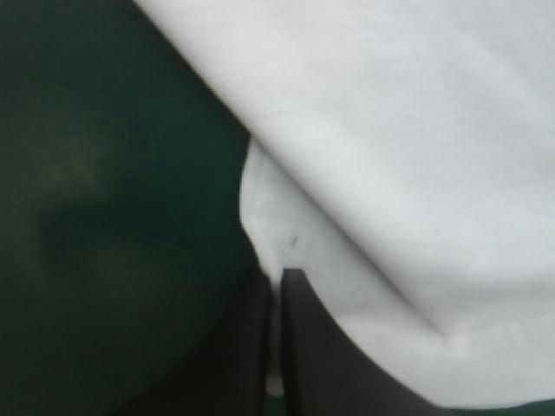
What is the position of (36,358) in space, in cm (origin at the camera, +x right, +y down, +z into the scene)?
(-6.6, 4.8, 12.0)

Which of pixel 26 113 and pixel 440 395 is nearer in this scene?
pixel 26 113

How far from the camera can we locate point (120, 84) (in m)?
0.10

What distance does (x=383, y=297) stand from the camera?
125 millimetres

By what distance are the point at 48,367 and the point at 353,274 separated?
0.09 metres

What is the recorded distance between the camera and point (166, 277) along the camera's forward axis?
11.6cm

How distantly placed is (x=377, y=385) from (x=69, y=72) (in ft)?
0.30

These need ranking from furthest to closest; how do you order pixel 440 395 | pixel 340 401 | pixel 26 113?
pixel 440 395 > pixel 26 113 > pixel 340 401

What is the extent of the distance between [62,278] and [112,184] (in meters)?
0.03

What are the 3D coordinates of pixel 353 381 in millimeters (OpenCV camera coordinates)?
(12, 30, 67)

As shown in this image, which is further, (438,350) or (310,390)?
(438,350)

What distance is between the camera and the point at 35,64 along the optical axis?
0.319 feet

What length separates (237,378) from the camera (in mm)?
68

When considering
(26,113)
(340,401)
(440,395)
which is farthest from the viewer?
(440,395)

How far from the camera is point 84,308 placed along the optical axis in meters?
0.12

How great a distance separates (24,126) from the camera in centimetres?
10.1

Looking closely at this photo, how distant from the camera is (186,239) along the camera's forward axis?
0.372 feet

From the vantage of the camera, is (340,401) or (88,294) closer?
(340,401)

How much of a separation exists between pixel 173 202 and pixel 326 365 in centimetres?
5.7

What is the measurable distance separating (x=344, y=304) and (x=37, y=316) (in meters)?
0.08

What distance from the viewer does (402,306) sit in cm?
12.6

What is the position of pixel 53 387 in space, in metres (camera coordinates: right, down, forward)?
(-0.063, 0.058, 0.124)

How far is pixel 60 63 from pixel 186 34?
30 mm
